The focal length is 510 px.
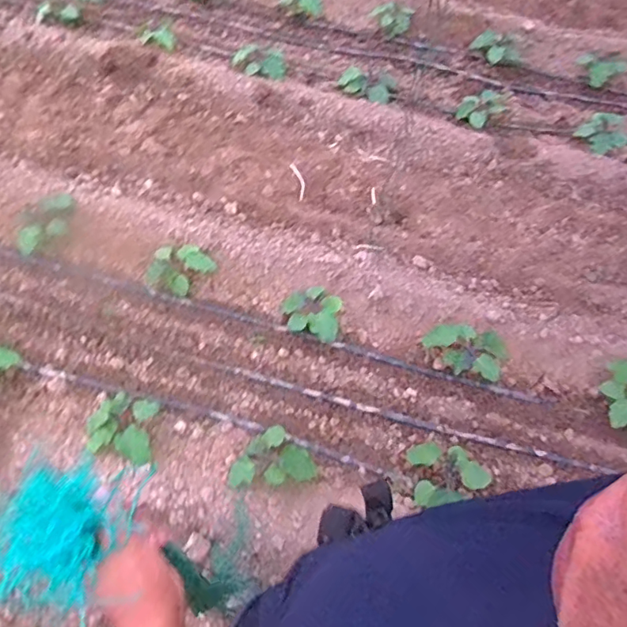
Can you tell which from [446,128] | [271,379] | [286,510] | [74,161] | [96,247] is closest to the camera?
[286,510]

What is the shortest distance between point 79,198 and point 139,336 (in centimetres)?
62.6

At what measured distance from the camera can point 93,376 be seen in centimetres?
175.9

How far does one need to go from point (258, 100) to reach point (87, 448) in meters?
1.744

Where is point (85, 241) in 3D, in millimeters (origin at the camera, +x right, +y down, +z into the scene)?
(-884, -281, 1982)

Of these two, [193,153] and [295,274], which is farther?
[193,153]

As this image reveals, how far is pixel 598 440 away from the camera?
5.724ft

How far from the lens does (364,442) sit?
5.634 ft

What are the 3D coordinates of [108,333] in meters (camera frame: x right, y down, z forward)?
(-0.751, 0.074, 1.864)

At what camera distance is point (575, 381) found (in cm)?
185.4

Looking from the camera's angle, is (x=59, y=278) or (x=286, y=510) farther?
(x=59, y=278)

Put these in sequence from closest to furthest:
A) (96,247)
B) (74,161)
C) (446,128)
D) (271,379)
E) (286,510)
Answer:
(286,510), (271,379), (96,247), (74,161), (446,128)

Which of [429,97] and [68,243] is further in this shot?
[429,97]

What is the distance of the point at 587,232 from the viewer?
2.241m

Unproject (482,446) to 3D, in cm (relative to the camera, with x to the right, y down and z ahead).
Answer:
(56.6, 44.4, 170.8)

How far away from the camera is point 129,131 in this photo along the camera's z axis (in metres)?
2.372

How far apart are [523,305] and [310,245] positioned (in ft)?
2.775

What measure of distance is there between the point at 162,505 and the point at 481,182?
6.111 ft

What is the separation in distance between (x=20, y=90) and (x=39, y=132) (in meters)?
0.398

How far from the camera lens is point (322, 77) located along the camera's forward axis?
2650mm

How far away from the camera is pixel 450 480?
1.606 meters

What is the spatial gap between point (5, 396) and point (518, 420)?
1.738m

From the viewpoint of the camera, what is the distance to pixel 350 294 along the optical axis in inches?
73.99
